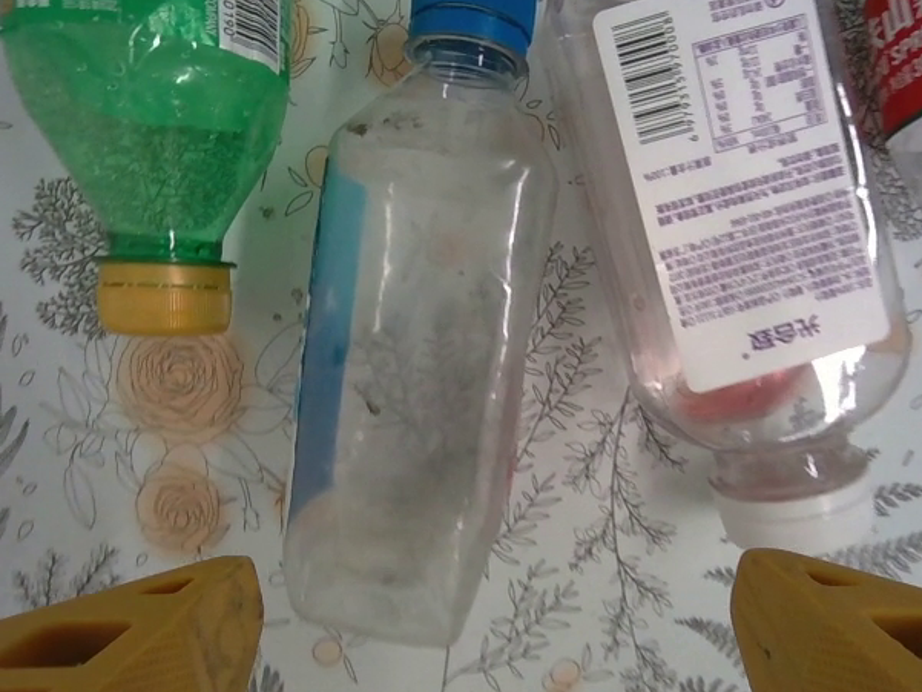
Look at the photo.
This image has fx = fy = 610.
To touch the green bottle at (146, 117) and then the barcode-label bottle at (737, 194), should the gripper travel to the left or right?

Right

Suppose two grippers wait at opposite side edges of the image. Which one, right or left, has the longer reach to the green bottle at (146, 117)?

Right

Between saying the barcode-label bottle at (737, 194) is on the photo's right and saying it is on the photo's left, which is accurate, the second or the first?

The first

